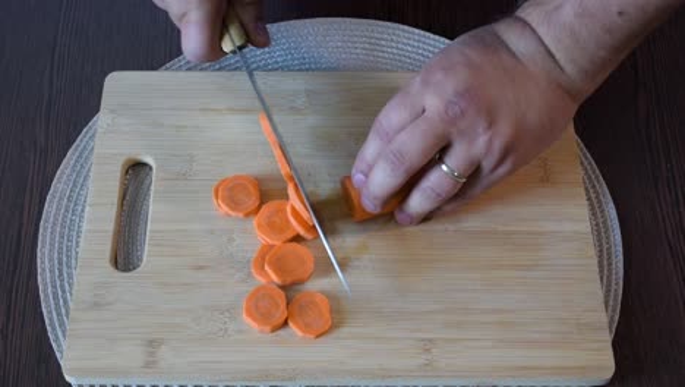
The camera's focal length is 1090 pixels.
(1) Please report the distance between the lens and the cutting board handle hole. [cm] No need to be exact. Spell it out.
Solution: Seventy-two centimetres
(2) The round placemat at [287, 57]: less than 190 centimetres from camera?
Solution: Yep
(3) Is point [542, 195] nearer the camera than point [62, 12], or is it the reverse?
Solution: Point [542, 195]
(4) If I'm looking through this camera, how far away is the knife, in cm? No need to be exact. Spell it out.
Solution: Sixty-nine centimetres
(5) camera to point [207, 283] distance pls
[cm] No need to be exact. Spell it out.
Solution: Sixty-eight centimetres
(6) Say the depth of point [151, 210]. [cm] No need to be exact. Spell it out.
Solution: Seventy centimetres
